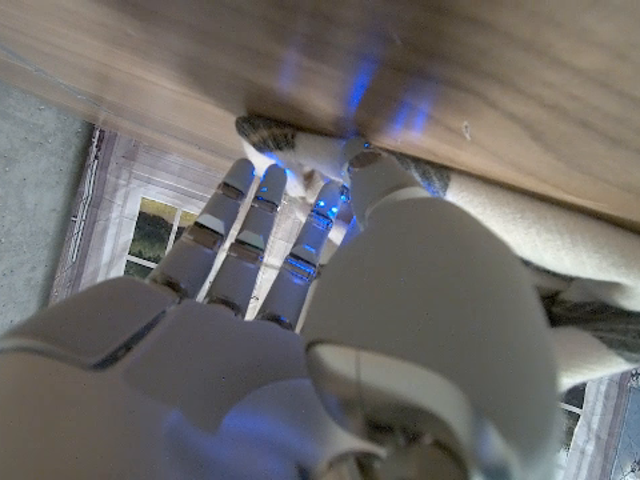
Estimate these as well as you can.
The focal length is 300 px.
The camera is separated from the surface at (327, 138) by 142 millimetres.
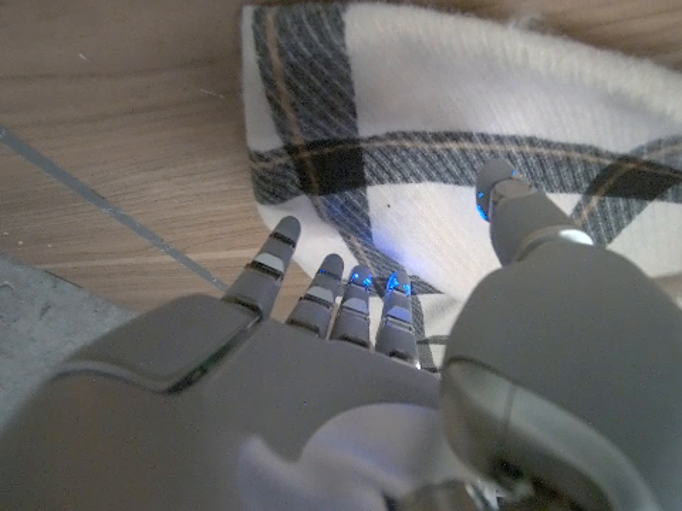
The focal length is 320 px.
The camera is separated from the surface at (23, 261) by 330 millimetres.
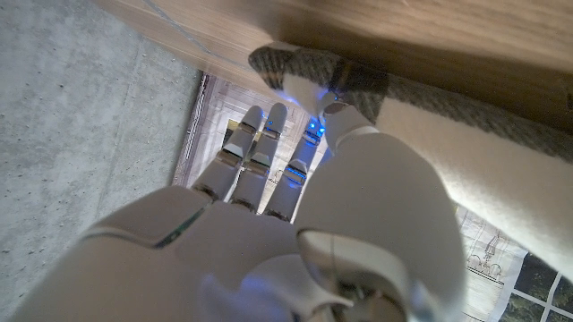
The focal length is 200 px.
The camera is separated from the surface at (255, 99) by 617 millimetres.
